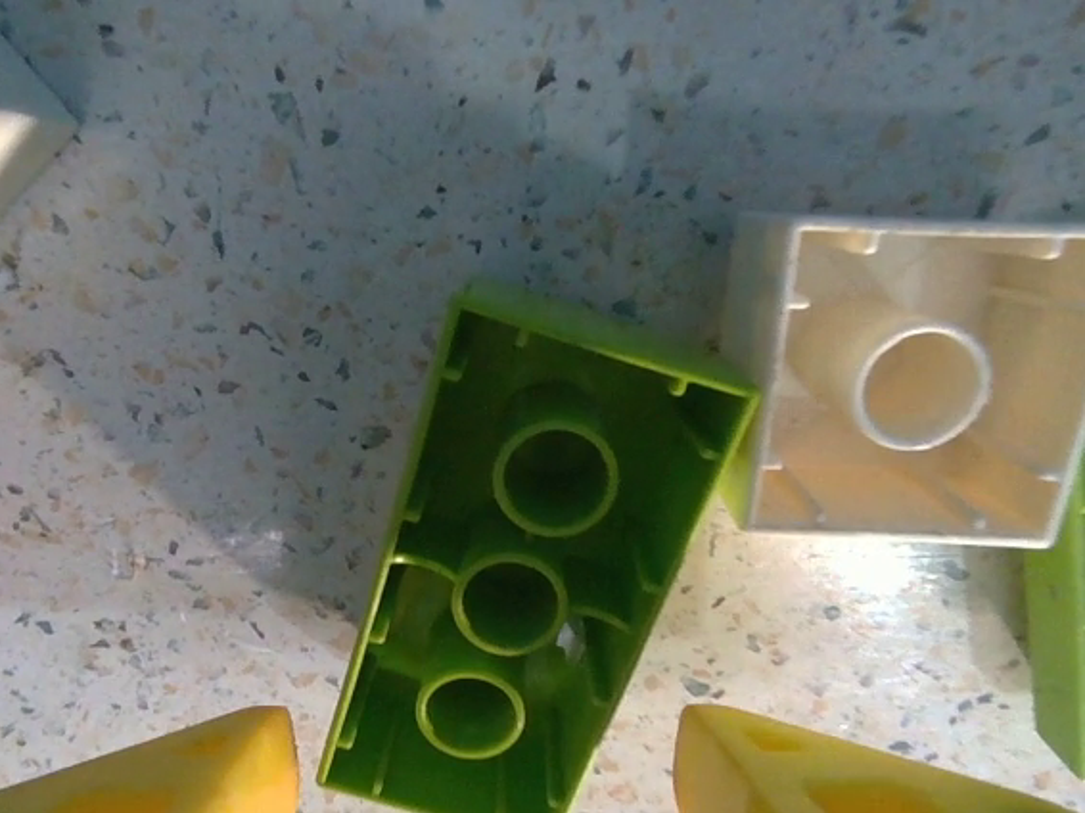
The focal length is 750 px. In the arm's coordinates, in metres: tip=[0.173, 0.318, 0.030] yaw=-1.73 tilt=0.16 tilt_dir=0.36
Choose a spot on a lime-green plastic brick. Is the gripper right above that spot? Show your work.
Lime-green plastic brick: pixel (491, 656)
Where the gripper would land: (486, 740)
Error right in the image ≈ 0.000 m
Error up in the image ≈ 0.010 m
Image right, in the arm's axes = (cos(yaw), sin(yaw)) = (cos(-1.73), sin(-1.73)) = (-0.159, -0.987)
Image up, in the arm's axes = (-sin(yaw), cos(yaw)) = (0.987, -0.159)
Move = error right · image right + error up · image up = 0.000 · (-0.159, -0.987) + 0.010 · (0.987, -0.159) = (0.010, -0.002) m
Goal = tip + move = (0.173, 0.318) + (0.010, -0.002) = (0.183, 0.316) m
Distance to move = √(0.010² + (-0.002)²) = 0.010 m
Lined up (within 0.02 m)? 0.010 < 0.02, so yes
